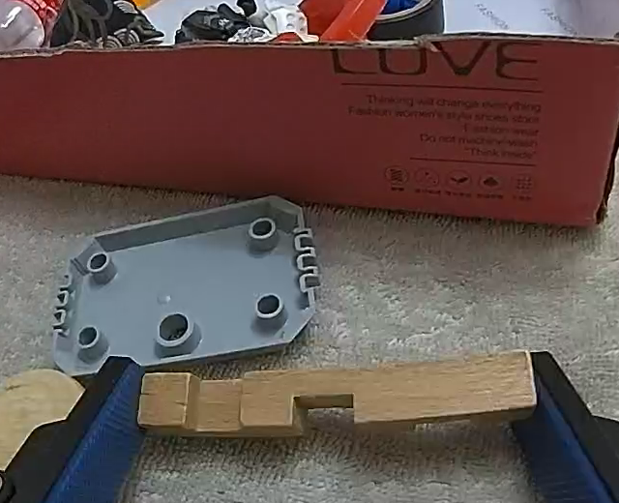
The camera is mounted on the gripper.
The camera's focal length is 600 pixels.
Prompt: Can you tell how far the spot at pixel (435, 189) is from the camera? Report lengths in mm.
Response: Around 138 millimetres.

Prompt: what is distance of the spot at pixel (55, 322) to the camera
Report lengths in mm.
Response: Around 137 millimetres.

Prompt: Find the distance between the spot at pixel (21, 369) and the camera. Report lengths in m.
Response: Around 0.137 metres.

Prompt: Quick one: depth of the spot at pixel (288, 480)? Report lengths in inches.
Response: Around 4.3 inches.

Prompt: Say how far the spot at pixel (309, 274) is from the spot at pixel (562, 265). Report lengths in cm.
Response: Around 5.9 centimetres.

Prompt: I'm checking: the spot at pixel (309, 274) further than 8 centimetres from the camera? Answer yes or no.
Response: Yes.

